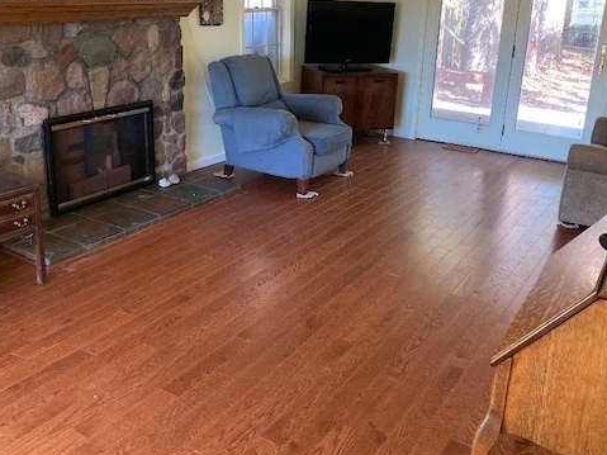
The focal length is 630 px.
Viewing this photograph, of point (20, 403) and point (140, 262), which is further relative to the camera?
point (140, 262)

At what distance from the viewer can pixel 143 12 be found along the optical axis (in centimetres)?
430

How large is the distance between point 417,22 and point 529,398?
5.56 metres

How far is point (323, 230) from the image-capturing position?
4.26m

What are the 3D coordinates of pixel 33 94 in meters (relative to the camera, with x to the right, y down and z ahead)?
(-1.63, -0.81, 3.86)

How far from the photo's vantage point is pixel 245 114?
15.6 ft

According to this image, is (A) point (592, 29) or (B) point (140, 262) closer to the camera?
(B) point (140, 262)

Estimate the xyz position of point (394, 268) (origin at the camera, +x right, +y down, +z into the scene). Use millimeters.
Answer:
(544, 240, 3718)

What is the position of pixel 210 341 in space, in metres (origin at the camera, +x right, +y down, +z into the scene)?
(-0.42, 0.52, 2.93)

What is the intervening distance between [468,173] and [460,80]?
4.41 feet

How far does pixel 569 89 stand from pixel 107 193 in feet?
14.3

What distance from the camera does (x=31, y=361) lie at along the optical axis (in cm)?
275

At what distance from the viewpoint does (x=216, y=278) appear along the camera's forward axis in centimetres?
354

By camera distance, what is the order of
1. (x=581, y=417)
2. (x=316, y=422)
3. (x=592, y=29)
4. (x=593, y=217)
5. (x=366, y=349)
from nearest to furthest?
(x=581, y=417)
(x=316, y=422)
(x=366, y=349)
(x=593, y=217)
(x=592, y=29)

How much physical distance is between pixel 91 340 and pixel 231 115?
2.39m

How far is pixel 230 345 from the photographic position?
291 cm

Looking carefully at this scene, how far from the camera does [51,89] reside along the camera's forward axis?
3963 millimetres

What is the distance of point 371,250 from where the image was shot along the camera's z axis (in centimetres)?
396

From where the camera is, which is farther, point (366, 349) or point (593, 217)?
point (593, 217)

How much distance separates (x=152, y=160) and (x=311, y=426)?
115 inches

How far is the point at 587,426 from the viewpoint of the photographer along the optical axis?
1.61 m

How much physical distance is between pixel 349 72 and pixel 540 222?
2.70 metres

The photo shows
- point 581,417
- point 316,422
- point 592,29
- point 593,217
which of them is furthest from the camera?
point 592,29
